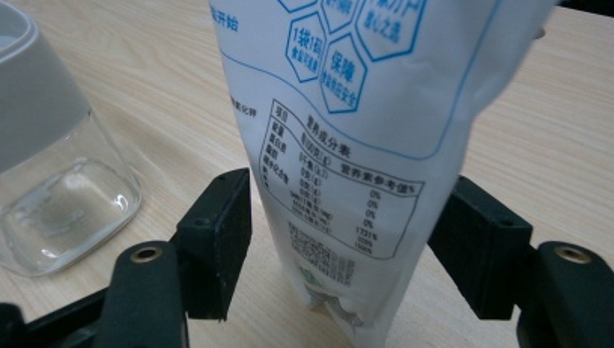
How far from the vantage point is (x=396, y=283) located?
0.222 feet

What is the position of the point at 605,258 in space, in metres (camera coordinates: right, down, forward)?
(0.155, 0.044, 0.168)

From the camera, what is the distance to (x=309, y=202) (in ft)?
0.204

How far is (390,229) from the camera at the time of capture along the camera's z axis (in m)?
0.055

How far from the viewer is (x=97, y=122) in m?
0.241

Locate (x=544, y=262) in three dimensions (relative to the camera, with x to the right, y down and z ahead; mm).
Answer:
(46, 17, 62)

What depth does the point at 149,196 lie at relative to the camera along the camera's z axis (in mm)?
199

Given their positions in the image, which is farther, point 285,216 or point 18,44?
point 18,44

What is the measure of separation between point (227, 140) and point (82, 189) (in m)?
0.094

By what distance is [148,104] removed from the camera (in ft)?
0.845

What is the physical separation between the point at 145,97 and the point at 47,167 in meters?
0.088

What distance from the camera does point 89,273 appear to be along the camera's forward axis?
0.168 metres

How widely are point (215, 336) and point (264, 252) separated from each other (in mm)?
45

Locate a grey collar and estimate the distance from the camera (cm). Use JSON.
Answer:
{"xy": [29, 104], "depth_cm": 12.0}

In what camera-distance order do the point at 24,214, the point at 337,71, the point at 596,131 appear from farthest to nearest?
1. the point at 596,131
2. the point at 24,214
3. the point at 337,71

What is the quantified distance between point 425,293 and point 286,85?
14.0cm

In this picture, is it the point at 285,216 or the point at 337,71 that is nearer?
the point at 337,71

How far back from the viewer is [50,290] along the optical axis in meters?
0.162
